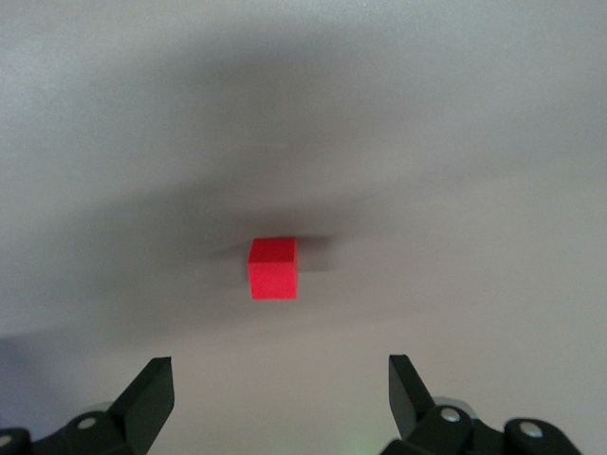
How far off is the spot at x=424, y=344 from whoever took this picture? Approx. 0.354 m.
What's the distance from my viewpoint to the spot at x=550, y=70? Approx. 0.232 m.
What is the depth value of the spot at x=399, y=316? Approx. 0.337 m.
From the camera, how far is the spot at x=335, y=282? Approx. 0.318 m.
